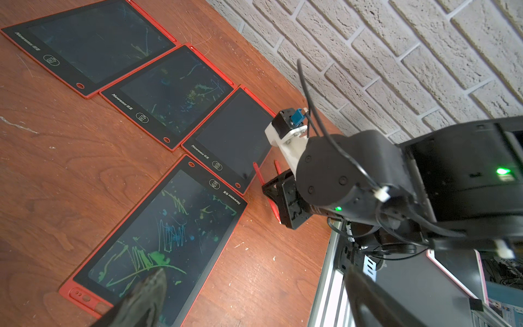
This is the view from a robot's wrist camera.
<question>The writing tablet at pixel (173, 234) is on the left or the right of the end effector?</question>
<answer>left</answer>
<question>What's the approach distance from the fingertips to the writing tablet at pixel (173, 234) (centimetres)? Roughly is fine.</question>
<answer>approximately 14 centimetres</answer>
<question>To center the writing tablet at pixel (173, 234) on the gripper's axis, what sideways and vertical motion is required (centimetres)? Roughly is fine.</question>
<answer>left 13 centimetres; down 12 centimetres</answer>
